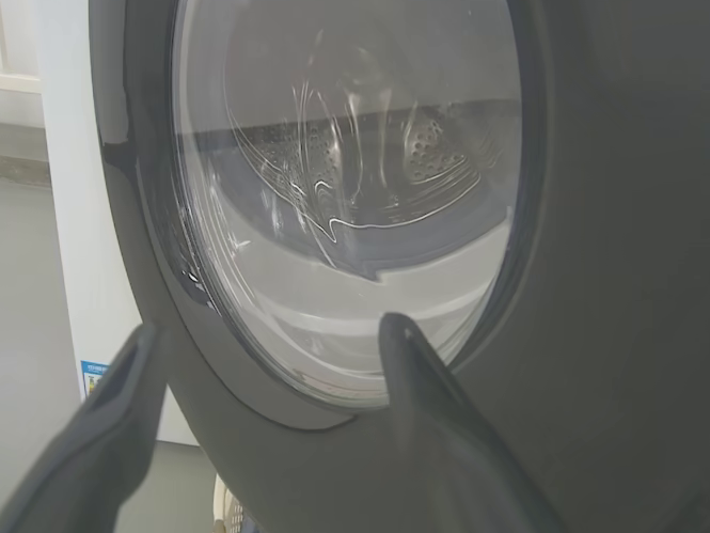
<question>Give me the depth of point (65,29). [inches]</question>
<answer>16.1</answer>
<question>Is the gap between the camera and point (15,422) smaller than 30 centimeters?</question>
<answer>No.</answer>
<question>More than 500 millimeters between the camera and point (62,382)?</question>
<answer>Yes.</answer>
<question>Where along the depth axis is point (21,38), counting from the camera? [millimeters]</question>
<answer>1229</answer>
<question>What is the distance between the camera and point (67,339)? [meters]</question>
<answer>0.806</answer>
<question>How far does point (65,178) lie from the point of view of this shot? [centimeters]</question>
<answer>46.7</answer>
